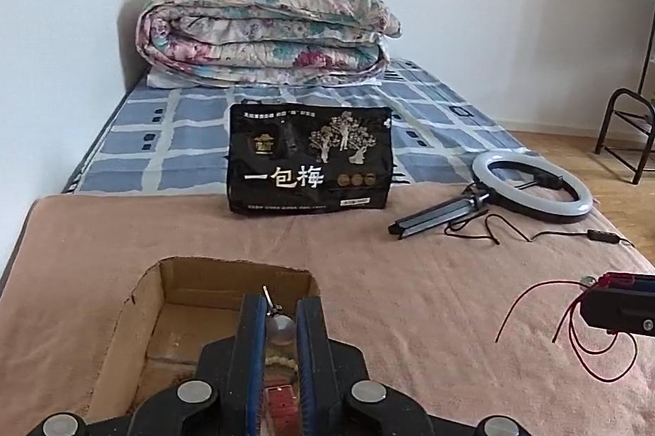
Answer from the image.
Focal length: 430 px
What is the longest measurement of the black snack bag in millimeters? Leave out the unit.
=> 238
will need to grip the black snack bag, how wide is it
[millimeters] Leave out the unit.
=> 151
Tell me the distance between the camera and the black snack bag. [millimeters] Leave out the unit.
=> 595
